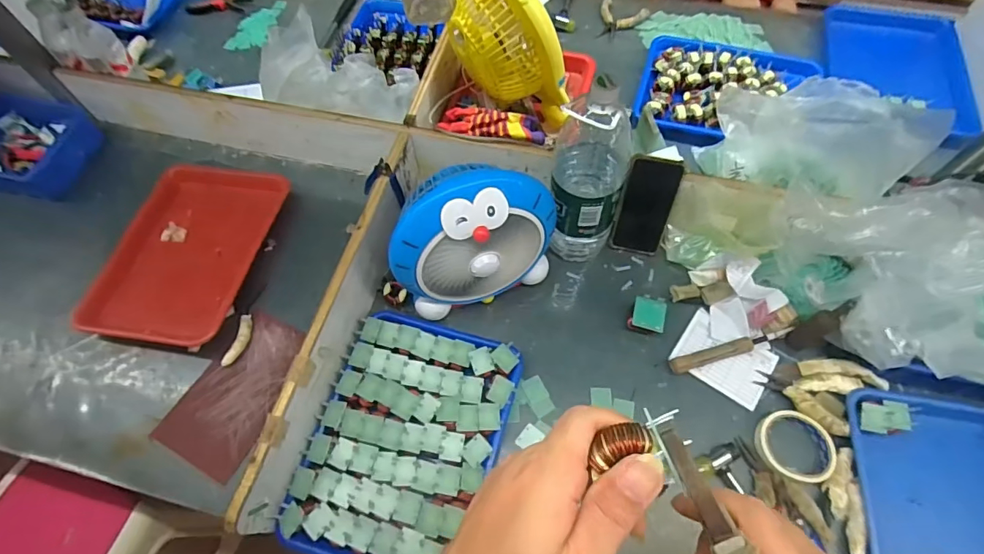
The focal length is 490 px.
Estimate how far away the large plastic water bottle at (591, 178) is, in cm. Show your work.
Endpoints: (609, 76), (570, 261)
Physical size ≈ 26.8 cm
Size in pixels = √((609 − 570)² + (261 − 76)²) = 189 px
Distance from the camera = focal length × physical size / size in pixels = 490 × 26.8 / 189 = 69.5 cm
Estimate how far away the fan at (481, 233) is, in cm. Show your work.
Endpoints: (388, 243), (549, 243)
Physical size ≈ 22.8 cm
Size in pixels = 549 − 388 = 161 px
Distance from the camera = focal length × physical size / size in pixels = 490 × 22.8 / 161 = 69.4 cm
